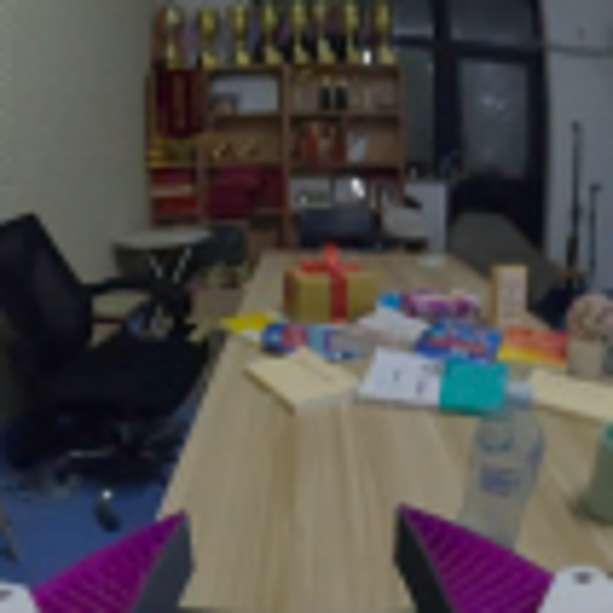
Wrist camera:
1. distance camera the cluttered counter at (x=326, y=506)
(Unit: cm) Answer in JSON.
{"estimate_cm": 59.6}
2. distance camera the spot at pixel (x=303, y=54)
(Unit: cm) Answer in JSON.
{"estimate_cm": 334.5}
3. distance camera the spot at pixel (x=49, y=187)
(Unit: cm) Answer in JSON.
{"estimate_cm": 215.5}
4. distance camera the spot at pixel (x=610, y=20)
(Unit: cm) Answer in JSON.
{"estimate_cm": 331.5}
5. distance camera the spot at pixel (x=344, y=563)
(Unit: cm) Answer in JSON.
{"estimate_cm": 49.7}
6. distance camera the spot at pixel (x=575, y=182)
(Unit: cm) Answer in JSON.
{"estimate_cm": 377.7}
